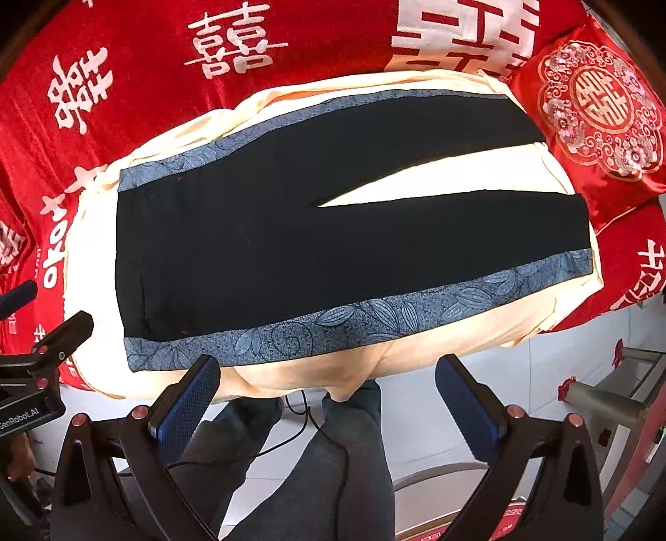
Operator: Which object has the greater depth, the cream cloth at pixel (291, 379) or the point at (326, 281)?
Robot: The cream cloth at pixel (291, 379).
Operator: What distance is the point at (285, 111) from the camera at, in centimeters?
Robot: 36.3cm.
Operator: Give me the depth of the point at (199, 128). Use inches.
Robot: 14.8in.
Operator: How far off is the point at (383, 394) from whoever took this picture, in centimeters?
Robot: 72.7cm.
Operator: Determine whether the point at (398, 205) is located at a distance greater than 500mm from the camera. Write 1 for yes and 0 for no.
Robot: 0
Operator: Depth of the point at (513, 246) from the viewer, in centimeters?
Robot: 27.9cm.
